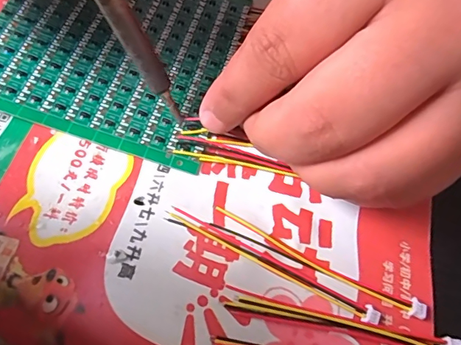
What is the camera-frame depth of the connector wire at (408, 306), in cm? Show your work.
Edges: (219, 211), (428, 311)
True span across the view ≈ 7.5 cm
Span in the image = √((428 - 219)² + (311 - 211)²) = 232 px
Focal length ≈ 440 px
Depth = focal length · true span / span in the image = 440 · 7.5 / 232 = 14.2 cm
